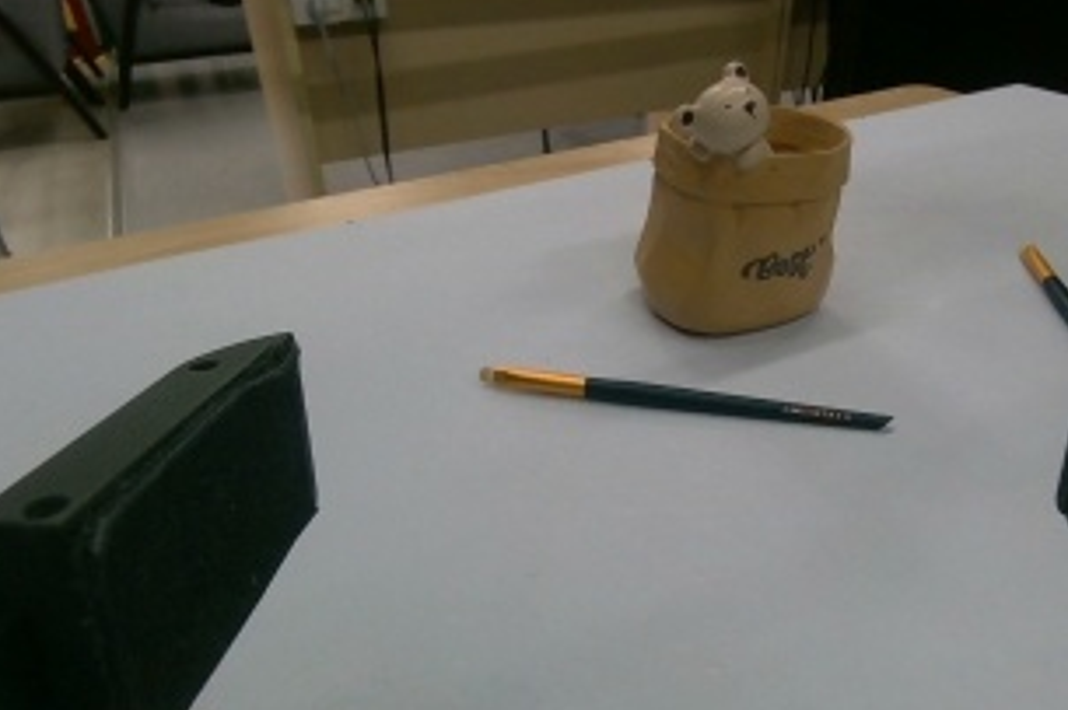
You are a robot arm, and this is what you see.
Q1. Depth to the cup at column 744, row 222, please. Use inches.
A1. 11.4 inches.

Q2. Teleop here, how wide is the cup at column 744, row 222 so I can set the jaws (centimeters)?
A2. 7.3 centimeters.

